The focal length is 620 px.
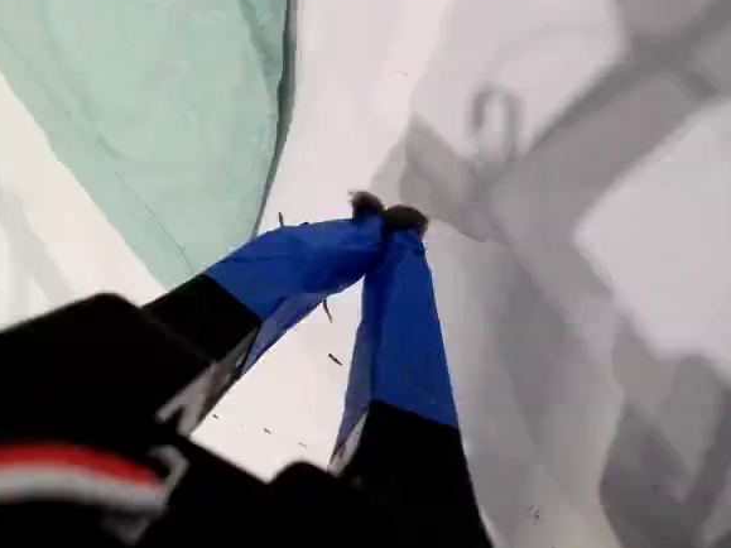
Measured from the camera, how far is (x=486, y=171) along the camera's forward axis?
15.4cm

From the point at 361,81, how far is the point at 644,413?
0.112 meters

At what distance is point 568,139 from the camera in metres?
0.139

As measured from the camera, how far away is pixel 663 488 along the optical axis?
0.466 feet

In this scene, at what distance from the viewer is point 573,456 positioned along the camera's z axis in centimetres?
15.6

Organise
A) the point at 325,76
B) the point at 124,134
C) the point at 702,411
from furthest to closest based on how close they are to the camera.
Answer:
the point at 124,134
the point at 325,76
the point at 702,411

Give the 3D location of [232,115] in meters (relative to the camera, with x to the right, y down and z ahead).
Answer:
(-0.045, -0.054, 0.212)

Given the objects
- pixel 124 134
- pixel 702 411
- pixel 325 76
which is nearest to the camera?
pixel 702 411

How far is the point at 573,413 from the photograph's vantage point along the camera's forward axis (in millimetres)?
153

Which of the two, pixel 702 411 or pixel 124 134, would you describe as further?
pixel 124 134

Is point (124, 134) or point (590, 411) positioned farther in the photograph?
point (124, 134)

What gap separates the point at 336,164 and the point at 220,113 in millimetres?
55

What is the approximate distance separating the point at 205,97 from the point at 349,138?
0.067 metres

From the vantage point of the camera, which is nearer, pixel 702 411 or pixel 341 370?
pixel 702 411

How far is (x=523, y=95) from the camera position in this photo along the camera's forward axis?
143 millimetres

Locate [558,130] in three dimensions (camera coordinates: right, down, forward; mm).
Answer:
(43, -32, 140)

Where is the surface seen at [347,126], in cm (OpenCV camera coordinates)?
(-0.5, -4.3, 18.1)

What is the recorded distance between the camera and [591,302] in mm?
144

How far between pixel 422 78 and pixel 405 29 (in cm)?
1.3

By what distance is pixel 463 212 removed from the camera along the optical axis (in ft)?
0.528

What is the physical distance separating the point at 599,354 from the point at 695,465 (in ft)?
0.101

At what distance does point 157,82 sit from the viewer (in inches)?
9.28

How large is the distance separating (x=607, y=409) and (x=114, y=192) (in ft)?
0.747
